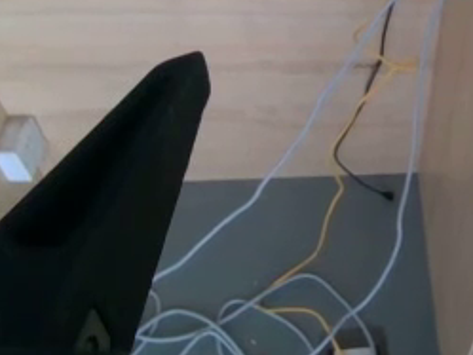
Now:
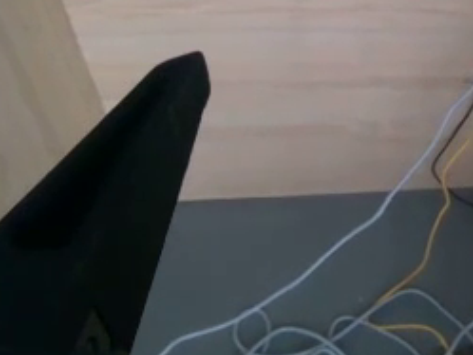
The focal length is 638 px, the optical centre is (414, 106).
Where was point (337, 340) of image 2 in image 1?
[224, 323]
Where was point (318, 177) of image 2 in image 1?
[222, 161]
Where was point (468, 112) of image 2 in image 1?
[363, 98]
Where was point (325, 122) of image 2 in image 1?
[220, 105]
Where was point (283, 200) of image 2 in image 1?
[190, 184]
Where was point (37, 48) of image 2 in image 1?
out of view
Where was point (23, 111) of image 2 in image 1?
out of view
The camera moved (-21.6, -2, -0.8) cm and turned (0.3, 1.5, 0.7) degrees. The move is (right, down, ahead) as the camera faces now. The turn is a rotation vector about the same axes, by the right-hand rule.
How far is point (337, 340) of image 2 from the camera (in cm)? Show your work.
Same point in image 1: (224, 323)
Lens distortion: small
Corrected for the turn = (224, 323) rotated by (-0.3, -1.5, -0.7) degrees = (208, 331)
Parallax in x = 208 - 337 = -129 px
Pixels from centre = 208 - 414 = -206 px
Depth = (focal length * move right - pixels from centre * move ahead) / parallax = (638 * (-21.6) - (-206) * (-0.8)) / (-129) = (-13780.8 - 164.8) / (-129) = -13945.6 / (-129) = 108.1 cm
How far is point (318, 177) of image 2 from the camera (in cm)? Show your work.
Same point in image 1: (222, 161)
Lens distortion: small
Corrected for the turn = (222, 161) rotated by (-0.3, -1.5, -0.7) degrees = (204, 167)
Parallax in x = 204 - 318 = -114 px
Pixels from centre = 204 - 414 = -210 px
Depth = (focal length * move right - pixels from centre * move ahead) / parallax = (638 * (-21.6) - (-210) * (-0.8)) / (-114) = (-13780.8 - 168) / (-114) = -13948.8 / (-114) = 122.4 cm
